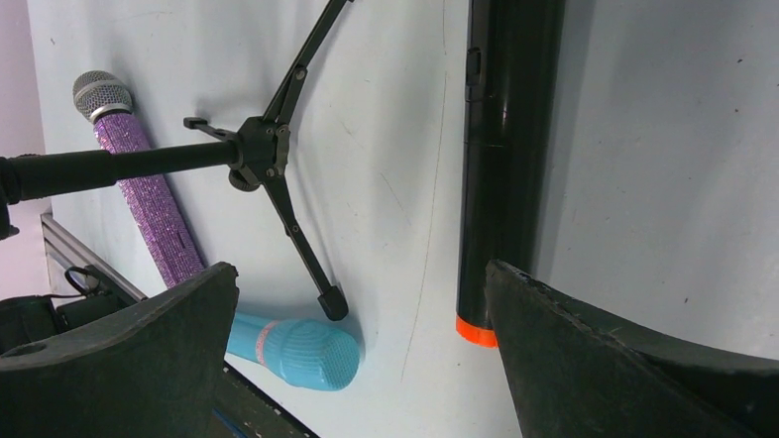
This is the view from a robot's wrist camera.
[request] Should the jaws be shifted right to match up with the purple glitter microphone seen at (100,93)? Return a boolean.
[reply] false
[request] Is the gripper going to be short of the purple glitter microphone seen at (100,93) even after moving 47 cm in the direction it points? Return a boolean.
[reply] false
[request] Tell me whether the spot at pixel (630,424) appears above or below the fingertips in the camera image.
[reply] below
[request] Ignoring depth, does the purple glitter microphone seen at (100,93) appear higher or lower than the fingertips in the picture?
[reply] higher
